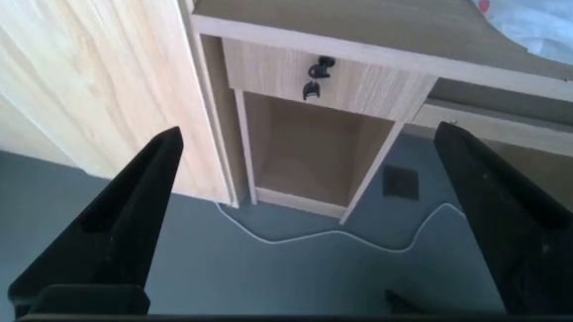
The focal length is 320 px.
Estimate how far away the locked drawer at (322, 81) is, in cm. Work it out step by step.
Physical size ≈ 28.5 cm
Opposite edges: (226, 63), (423, 100)
Size in the image = √((423 − 226)² + (100 − 63)²) = 200 px
Distance = focal length × physical size ÷ size in the image = 320 × 28.5 ÷ 200 = 45.6 cm
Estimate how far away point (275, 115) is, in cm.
101.0
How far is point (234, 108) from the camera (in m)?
0.64
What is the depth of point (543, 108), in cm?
45.4
